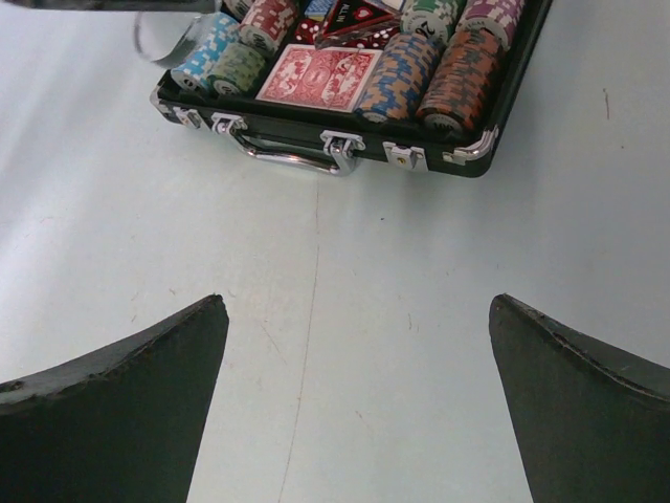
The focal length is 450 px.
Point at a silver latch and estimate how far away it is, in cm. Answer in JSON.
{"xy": [404, 156], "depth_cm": 28.3}
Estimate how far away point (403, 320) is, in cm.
28.0
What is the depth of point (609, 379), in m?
0.078
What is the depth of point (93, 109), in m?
0.482
